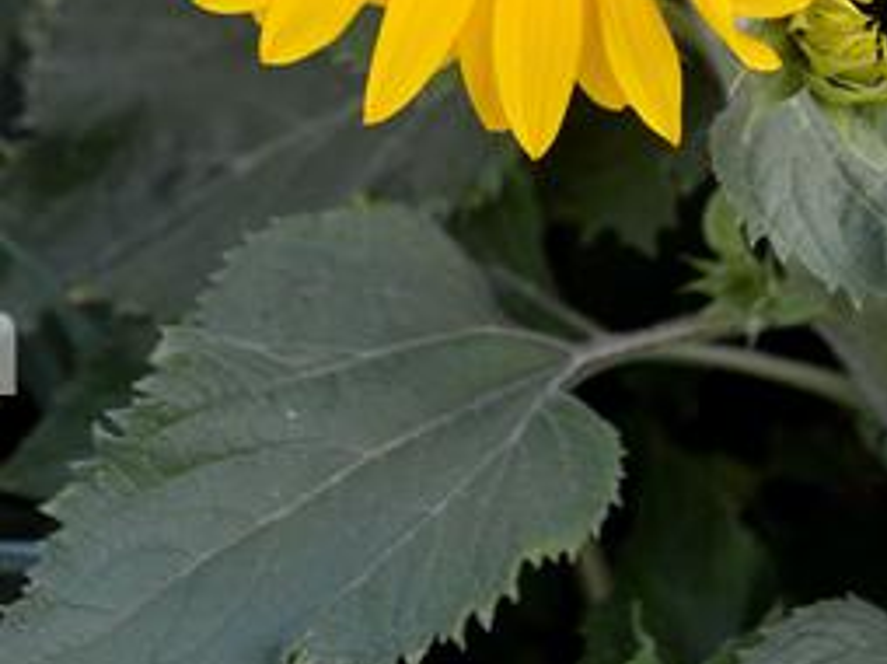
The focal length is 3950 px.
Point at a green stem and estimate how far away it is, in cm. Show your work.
Pixel: (710, 358)
Edge pixels: (591, 340), (853, 386)
Span in the image = sqrt((853 - 591)**2 + (386 - 340)**2) = 266 px
Real span ~ 6.3 cm
Depth = focal length * real span / span in the image = 3950 * 6.3 / 266 = 93.6 cm
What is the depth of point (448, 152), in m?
0.989
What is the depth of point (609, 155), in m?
1.018
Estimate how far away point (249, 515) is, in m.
0.829
